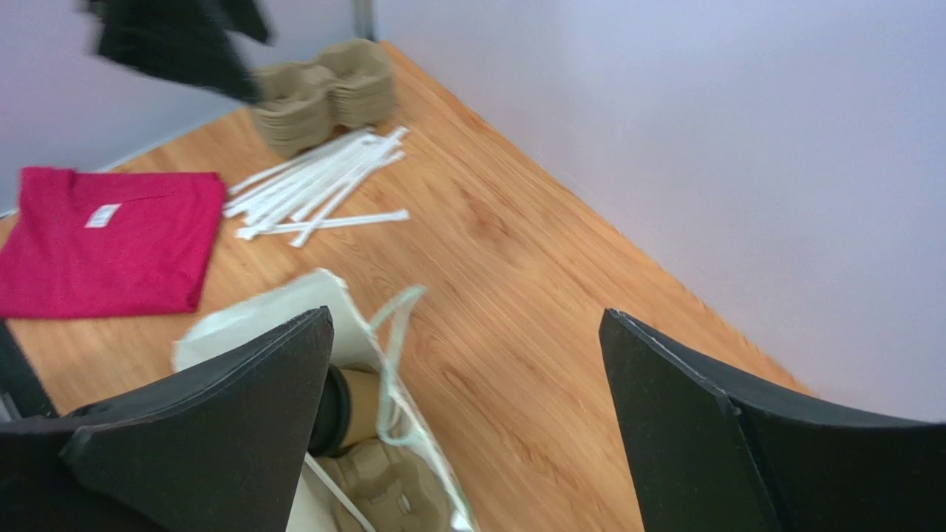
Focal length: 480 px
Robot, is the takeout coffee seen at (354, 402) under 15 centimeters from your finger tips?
no
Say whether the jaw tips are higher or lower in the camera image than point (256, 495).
higher
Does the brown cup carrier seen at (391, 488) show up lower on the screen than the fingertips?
yes
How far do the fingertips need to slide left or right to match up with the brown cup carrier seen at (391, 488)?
left 8 centimeters
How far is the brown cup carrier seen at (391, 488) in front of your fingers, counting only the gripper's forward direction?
about 6 centimeters
